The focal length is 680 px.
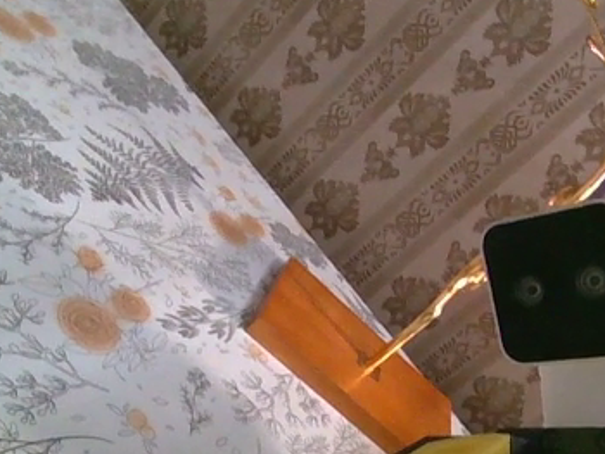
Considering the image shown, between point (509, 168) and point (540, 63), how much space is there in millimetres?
106

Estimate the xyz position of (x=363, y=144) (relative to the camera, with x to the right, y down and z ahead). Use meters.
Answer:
(0.068, -0.089, 0.746)

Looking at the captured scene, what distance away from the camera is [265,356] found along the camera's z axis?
1.650 ft

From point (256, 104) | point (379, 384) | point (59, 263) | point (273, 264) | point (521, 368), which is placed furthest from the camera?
point (256, 104)

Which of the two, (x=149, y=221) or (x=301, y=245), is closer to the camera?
(x=149, y=221)

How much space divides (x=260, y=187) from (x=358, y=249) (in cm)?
13.3

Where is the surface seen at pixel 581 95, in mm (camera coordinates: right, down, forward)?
(272, -128, 646)

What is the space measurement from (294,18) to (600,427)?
0.667m

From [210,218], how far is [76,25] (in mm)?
239

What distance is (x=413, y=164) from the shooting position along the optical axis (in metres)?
0.723

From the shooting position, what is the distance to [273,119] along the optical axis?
0.792 metres

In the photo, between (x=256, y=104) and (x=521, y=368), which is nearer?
(x=521, y=368)

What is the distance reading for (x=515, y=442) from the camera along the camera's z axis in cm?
16.3

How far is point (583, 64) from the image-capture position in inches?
25.33

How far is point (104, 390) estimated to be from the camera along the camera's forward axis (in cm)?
37.3

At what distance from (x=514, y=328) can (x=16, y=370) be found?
26.1 centimetres

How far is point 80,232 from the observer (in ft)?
1.503

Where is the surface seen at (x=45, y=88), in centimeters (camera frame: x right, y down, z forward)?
(-19.8, -10.6, 55.5)

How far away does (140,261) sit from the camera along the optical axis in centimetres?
48.0

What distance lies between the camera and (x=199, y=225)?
1.874ft

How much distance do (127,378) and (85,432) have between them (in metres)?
0.051

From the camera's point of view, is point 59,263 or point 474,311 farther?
point 474,311

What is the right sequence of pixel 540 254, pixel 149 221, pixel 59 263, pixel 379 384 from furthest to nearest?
pixel 379 384
pixel 149 221
pixel 59 263
pixel 540 254
